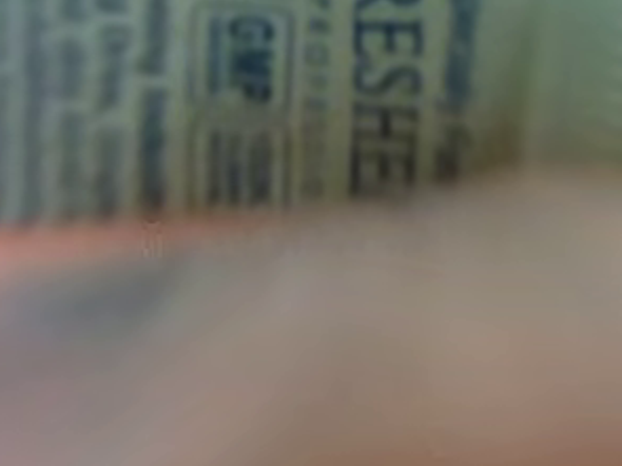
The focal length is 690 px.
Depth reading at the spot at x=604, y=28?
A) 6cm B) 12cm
B
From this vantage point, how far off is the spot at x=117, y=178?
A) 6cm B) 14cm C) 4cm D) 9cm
B
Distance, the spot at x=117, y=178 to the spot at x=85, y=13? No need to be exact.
3cm
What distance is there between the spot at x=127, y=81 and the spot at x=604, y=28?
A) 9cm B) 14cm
A
